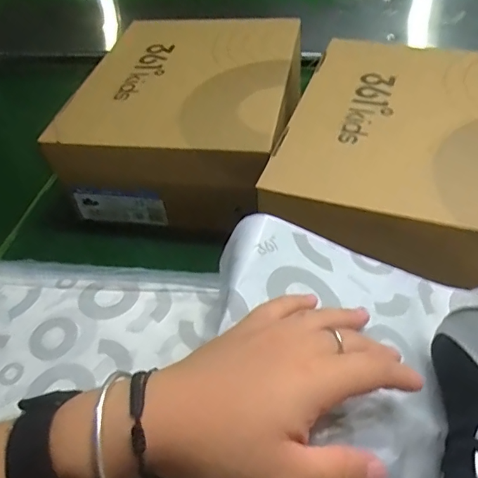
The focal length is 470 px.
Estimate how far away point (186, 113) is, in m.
0.494
